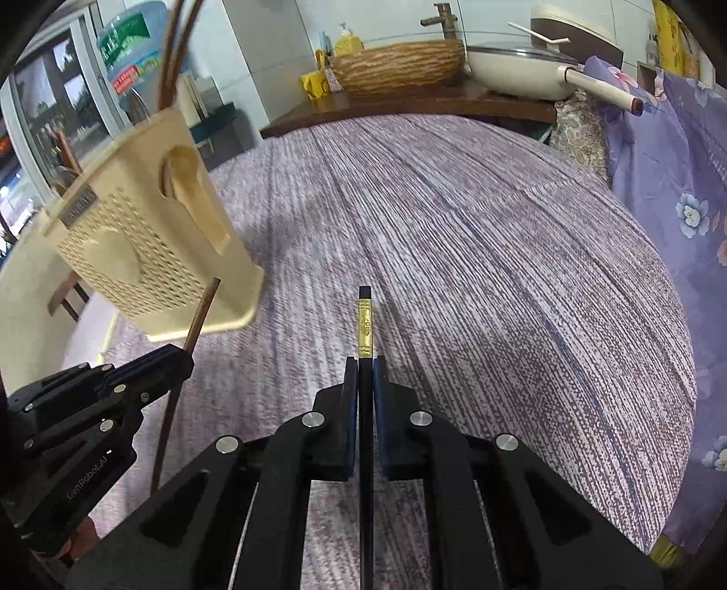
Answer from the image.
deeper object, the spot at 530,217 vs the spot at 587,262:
spot at 530,217
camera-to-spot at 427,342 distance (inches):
6.1
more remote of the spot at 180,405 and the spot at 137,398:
spot at 180,405
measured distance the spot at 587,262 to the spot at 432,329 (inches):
5.3
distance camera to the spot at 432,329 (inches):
6.3
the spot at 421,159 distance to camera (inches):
11.7
